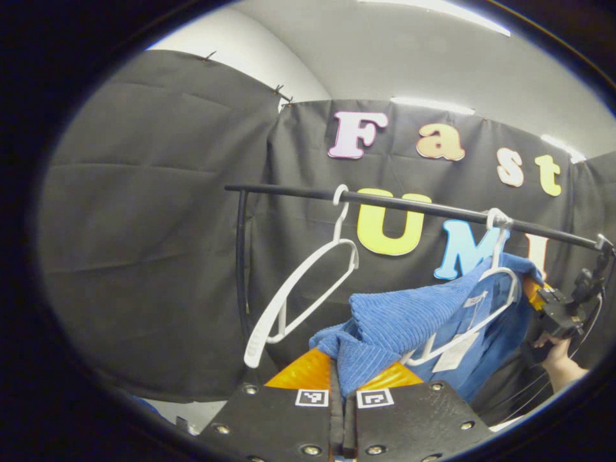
### From where this photo was taken, how far away is the spot at (487,108)? Answer in a sentence.
The distance from the camera to the spot at (487,108) comes out to 119.7 cm.

### From where this photo was taken, how far away is the spot at (226,214)? Answer in a sentence.
The distance from the camera to the spot at (226,214) comes out to 93.1 cm.

### From where this photo was taken, how far away is the spot at (271,207)? Answer in a sentence.
The distance from the camera to the spot at (271,207) comes out to 99.3 cm.

### From where this photo was taken, how far away is the spot at (210,331)? Answer in a sentence.
The distance from the camera to the spot at (210,331) comes out to 82.2 cm.

### From where this photo was taken, how far away is the spot at (410,206)? Answer in a sentence.
The distance from the camera to the spot at (410,206) comes out to 26.7 cm.

### From where this photo was taken, how far away is the spot at (224,201)? Answer in a sentence.
The distance from the camera to the spot at (224,201) comes out to 92.1 cm.

### Along the viewing direction, how far away is the spot at (385,232)? Answer in a sentence.
The range from the camera to the spot at (385,232) is 82.9 cm.

